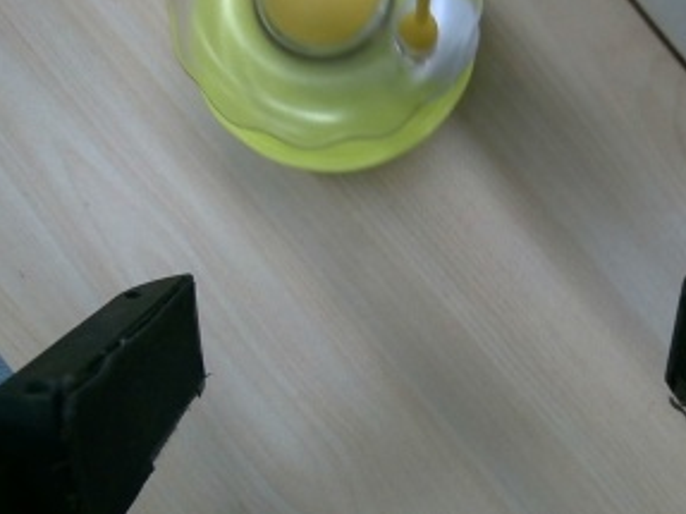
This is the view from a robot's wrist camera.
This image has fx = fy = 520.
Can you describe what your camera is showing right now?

I'm looking down at a pale surface with a wood grain. At the top, partly cut off, is a round lime-green object with a clear wavy-edged cover and yellow parts. My dark gripper fingers show at the lower left and the right edge.

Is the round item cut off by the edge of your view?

Yes, at the top.

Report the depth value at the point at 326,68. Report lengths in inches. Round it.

5 in

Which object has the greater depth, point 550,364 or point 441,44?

point 550,364

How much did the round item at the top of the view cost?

I can't tell its price from a photo.

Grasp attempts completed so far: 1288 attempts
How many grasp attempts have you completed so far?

I have completed 1288 grasp attempts so far.

